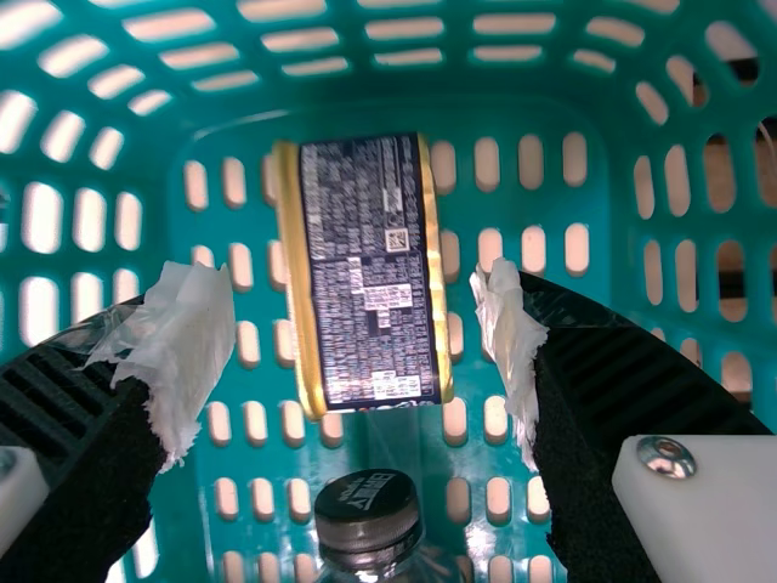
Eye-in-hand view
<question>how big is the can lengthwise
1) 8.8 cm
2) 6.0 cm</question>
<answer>1</answer>
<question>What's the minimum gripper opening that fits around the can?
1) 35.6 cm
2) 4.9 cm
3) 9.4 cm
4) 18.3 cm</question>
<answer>2</answer>
